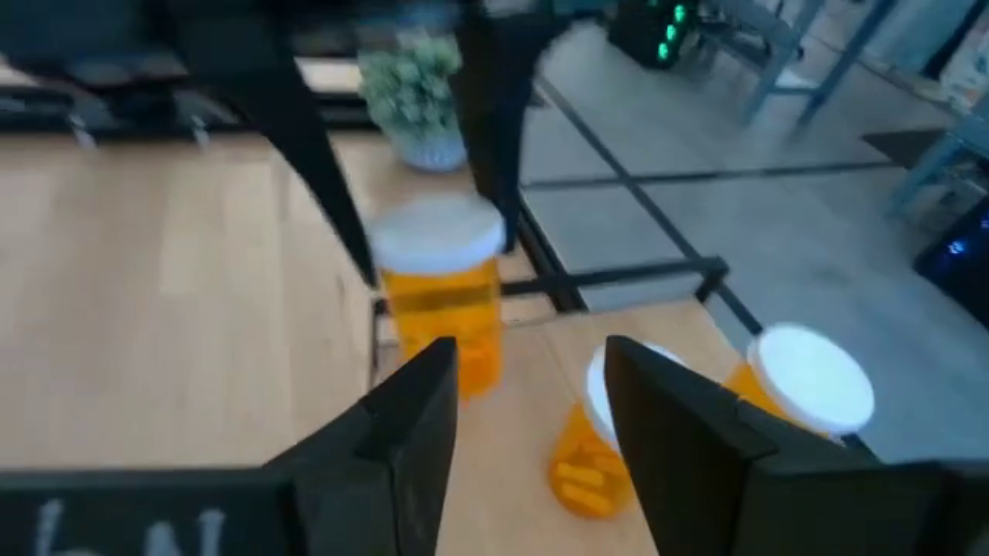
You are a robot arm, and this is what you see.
what in-plane offset gets the end effector aligned with the translucent orange medicine bottle at column 438, row 238 in the wrist cam view
Report lengths in centimeters. -> left by 2.9 centimeters, up by 0.9 centimeters
How far does the camera sit from the translucent orange medicine bottle at column 438, row 238, in centimeters? -> about 16.7 centimeters
